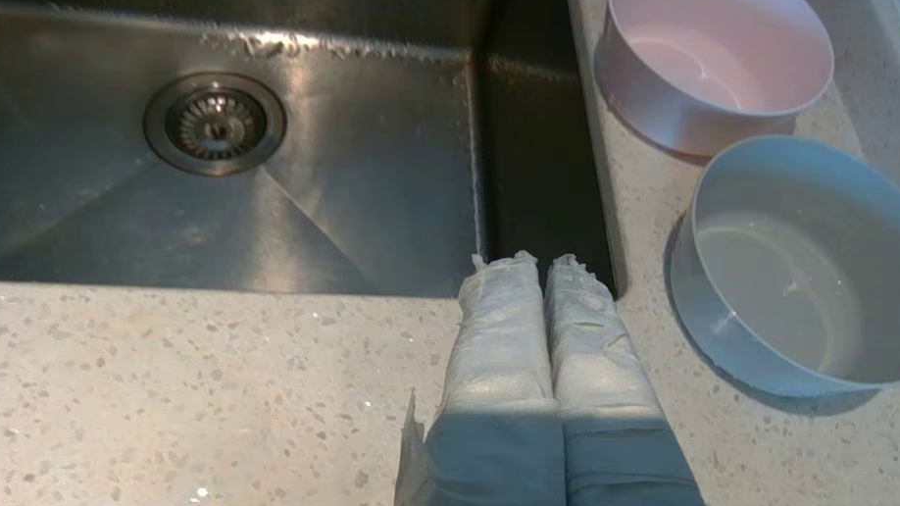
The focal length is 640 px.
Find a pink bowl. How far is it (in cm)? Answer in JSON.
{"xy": [715, 52], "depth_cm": 36.6}
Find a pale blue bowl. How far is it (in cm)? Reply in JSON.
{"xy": [818, 269], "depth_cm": 30.6}
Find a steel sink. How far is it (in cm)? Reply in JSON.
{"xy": [91, 223], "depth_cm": 49.6}
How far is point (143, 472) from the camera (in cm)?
21.5
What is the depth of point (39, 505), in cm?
20.6
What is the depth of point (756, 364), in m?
0.25
